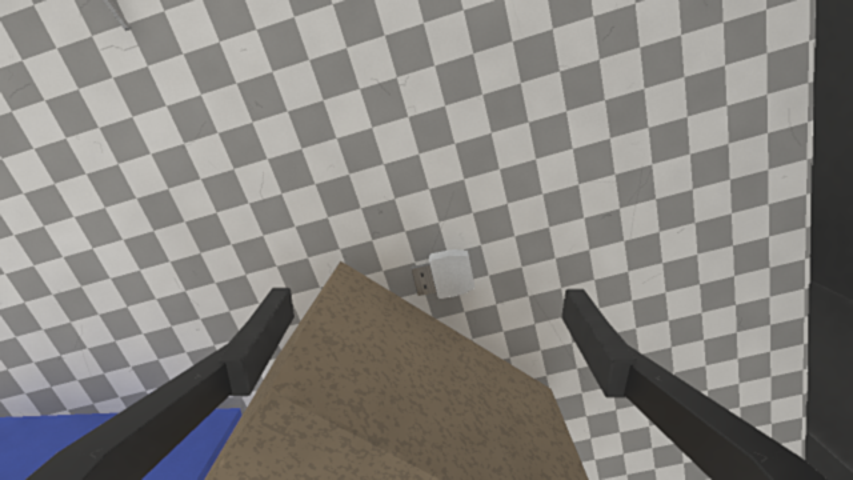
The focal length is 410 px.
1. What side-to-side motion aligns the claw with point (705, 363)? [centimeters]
14.0 cm to the right
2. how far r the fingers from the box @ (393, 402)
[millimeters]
33 mm
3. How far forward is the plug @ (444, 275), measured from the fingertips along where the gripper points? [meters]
0.042 m
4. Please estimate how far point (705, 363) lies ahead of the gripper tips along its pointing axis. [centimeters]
4.8 cm
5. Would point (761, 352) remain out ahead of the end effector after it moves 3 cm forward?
yes
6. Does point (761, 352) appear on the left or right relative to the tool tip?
right
